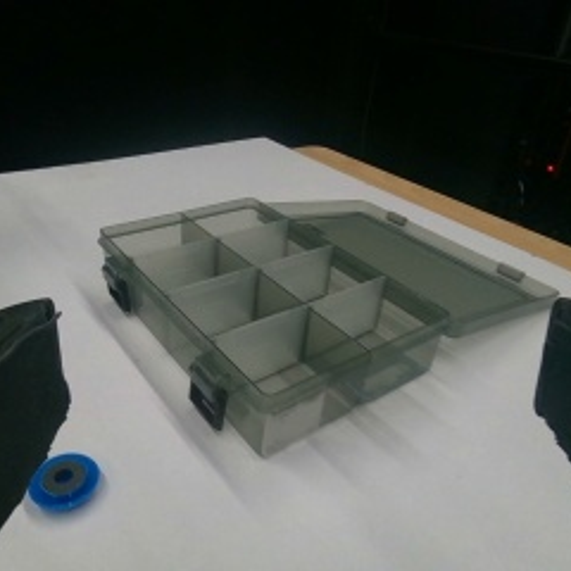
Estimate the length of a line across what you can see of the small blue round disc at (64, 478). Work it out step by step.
Real size ≈ 2.4 cm
Endpoints: (64, 455), (64, 510)
Size in pixels = 510 − 455 = 55 px
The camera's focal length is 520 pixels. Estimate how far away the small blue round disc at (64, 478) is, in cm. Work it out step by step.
Distance from the camera = focal length × real size / size in pixels = 520 × 2.4 / 55 = 22.7 cm
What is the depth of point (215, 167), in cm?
60.9
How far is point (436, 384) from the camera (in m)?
0.301
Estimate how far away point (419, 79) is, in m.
1.480
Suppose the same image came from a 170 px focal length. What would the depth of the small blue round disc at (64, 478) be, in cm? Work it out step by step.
Distance from the camera = focal length × real size / size in pixels = 170 × 2.4 / 55 = 7.4 cm
